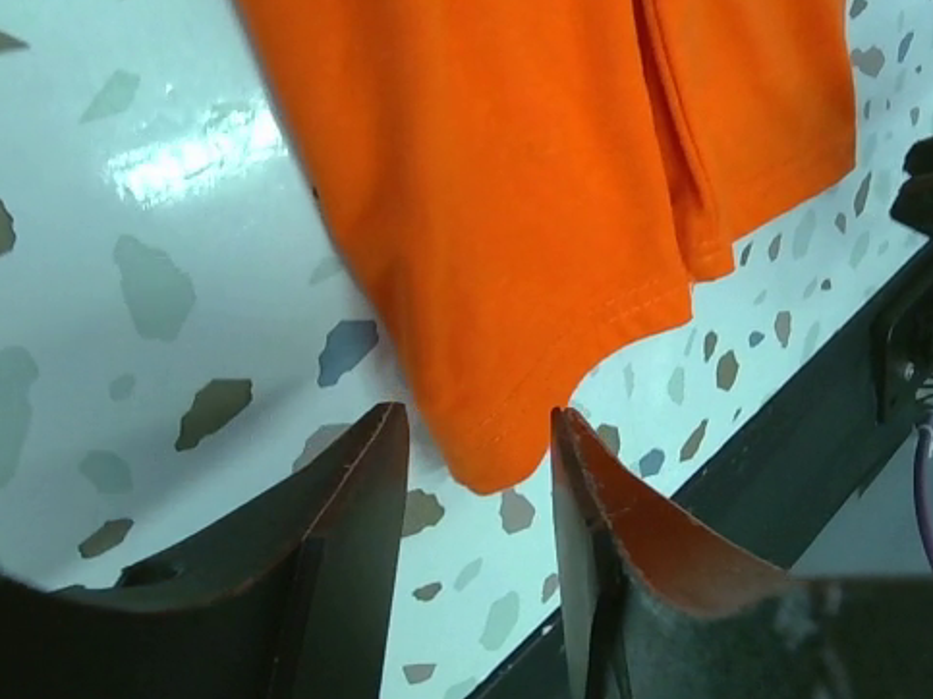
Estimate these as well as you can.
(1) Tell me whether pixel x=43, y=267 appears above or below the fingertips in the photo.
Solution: above
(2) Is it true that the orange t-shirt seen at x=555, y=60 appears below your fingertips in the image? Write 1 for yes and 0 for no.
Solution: 0
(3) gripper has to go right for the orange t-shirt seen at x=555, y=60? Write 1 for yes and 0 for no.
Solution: 1
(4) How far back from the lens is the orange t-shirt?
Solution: 18.8cm
